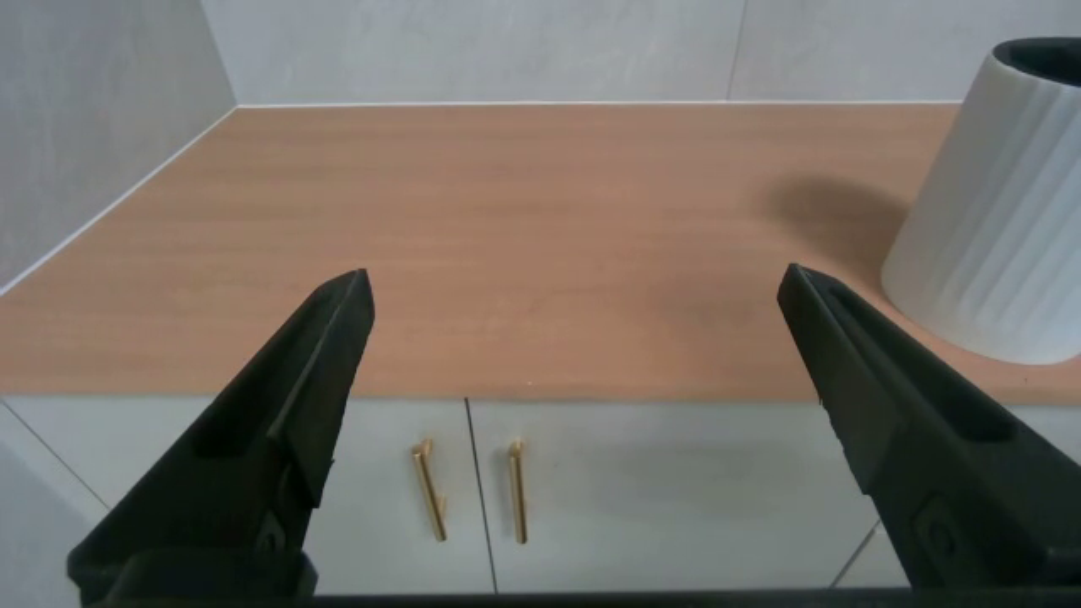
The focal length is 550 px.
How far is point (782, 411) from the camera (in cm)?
42.8
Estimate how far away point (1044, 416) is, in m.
0.438
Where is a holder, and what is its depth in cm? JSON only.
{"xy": [1005, 201], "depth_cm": 37.1}
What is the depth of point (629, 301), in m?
0.479
